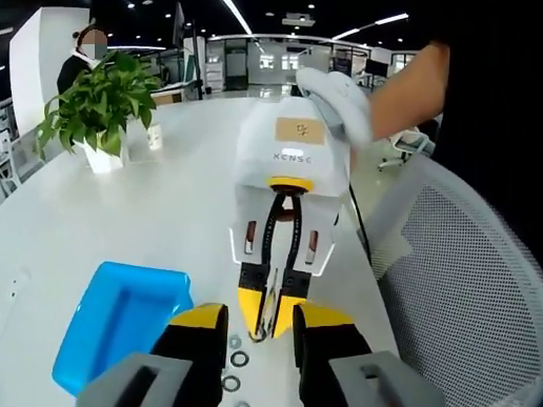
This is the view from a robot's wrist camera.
* **3D dist the spot at pixel [370, 41] to the spot at pixel [403, 330]:** 673 cm
* **lens-to-spot at pixel [120, 281] distance:** 22 cm
* **which farther the spot at pixel [403, 330] or the spot at pixel [381, 212]:** The spot at pixel [381, 212]
* **the spot at pixel [279, 325] camera range:** 17 cm
* **measured distance the spot at pixel [144, 223] to the spot at pixel [381, 212]:** 40 cm
